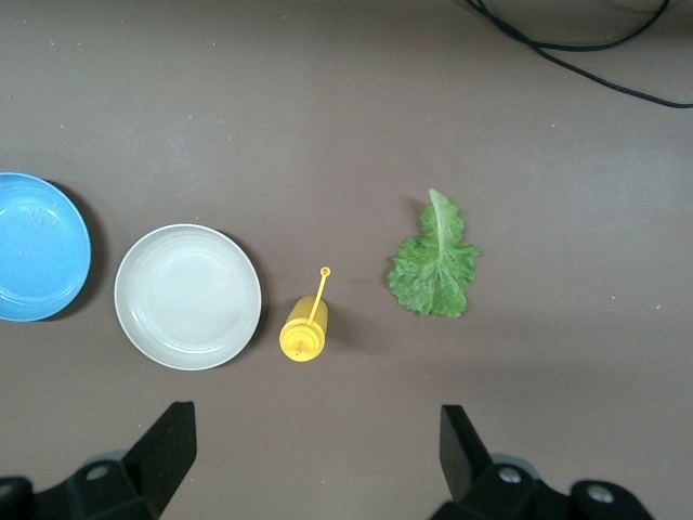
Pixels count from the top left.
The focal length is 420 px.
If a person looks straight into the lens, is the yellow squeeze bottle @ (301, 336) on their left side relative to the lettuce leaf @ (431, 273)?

No.

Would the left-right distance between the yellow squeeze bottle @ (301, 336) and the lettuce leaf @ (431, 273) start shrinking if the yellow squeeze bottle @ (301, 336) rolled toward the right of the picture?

Yes.

